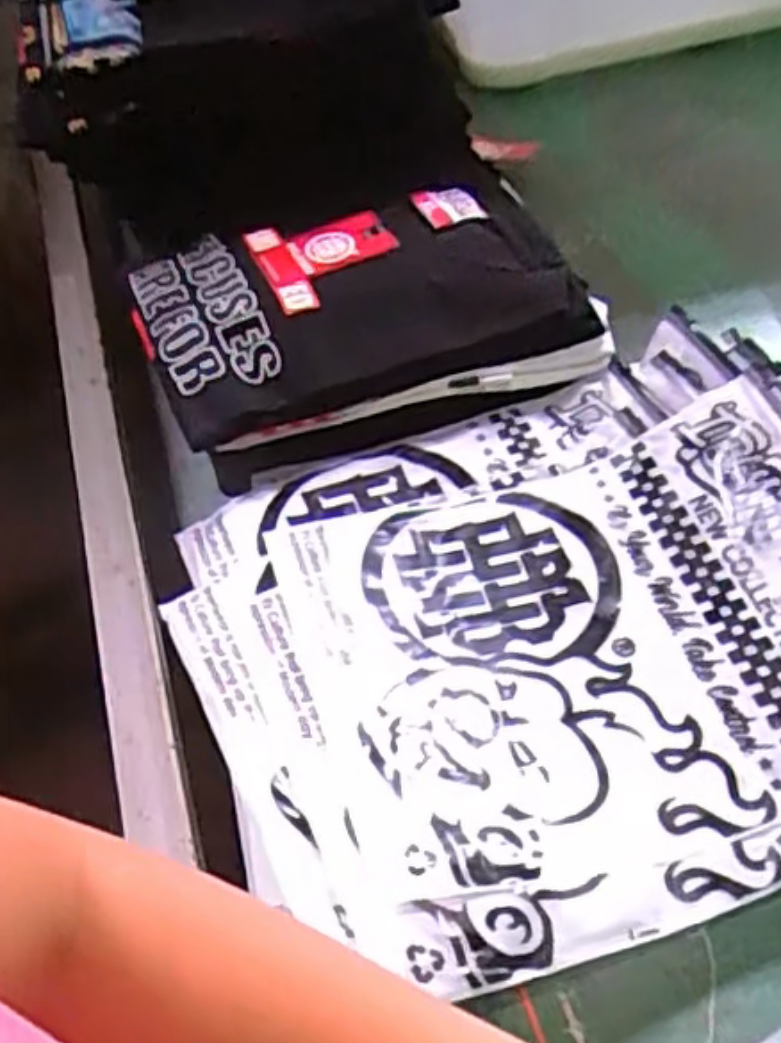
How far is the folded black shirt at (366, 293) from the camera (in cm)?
69.2
